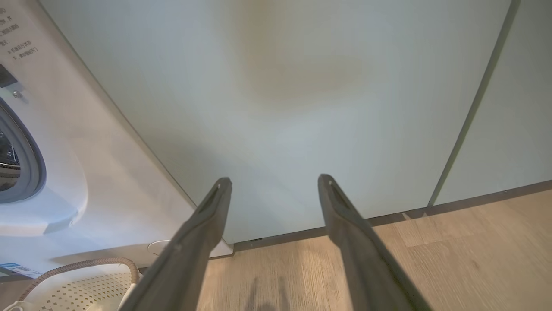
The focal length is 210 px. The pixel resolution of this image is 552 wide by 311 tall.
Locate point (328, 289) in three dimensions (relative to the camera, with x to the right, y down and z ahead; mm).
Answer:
(109, 271, 427)

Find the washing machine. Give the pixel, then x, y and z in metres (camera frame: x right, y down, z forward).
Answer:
(94,173), at (-0.251, 0.023, 0.283)

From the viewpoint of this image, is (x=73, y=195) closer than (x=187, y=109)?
No

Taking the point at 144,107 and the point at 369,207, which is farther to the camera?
the point at 369,207

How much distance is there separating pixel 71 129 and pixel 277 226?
348mm

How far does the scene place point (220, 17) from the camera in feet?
0.580

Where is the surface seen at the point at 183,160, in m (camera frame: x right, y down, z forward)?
(-0.124, 0.005, 0.281)

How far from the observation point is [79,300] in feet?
1.519

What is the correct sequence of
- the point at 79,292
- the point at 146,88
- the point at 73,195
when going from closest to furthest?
the point at 146,88, the point at 73,195, the point at 79,292

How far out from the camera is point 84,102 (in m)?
0.215

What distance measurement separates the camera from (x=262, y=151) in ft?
0.926

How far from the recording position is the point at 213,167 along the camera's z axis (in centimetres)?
29.3

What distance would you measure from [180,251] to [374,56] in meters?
0.235

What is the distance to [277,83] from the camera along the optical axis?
0.220 metres

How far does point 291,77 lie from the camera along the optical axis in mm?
217

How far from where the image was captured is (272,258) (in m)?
0.491

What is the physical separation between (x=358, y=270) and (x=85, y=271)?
0.585 meters
